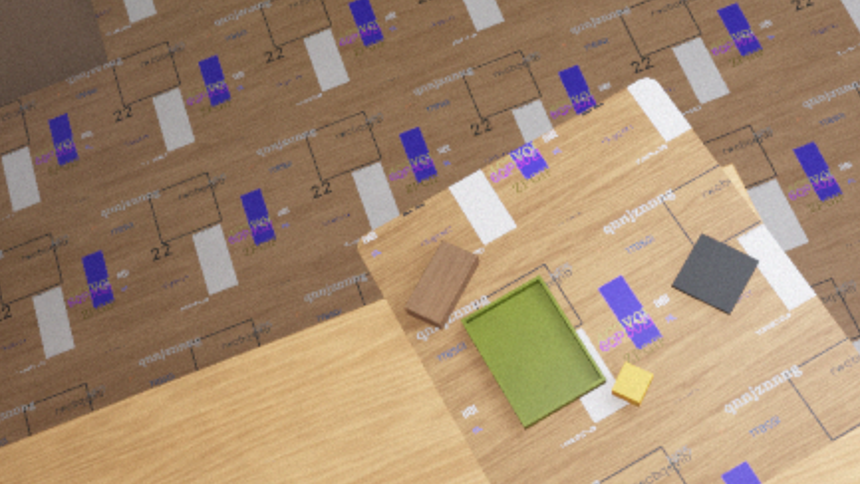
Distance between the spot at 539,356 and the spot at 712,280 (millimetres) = 190
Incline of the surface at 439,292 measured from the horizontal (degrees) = 1
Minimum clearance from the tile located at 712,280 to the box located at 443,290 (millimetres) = 199
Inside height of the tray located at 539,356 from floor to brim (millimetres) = 10
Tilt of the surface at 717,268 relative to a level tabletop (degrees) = 0
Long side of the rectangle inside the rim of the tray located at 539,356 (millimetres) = 123
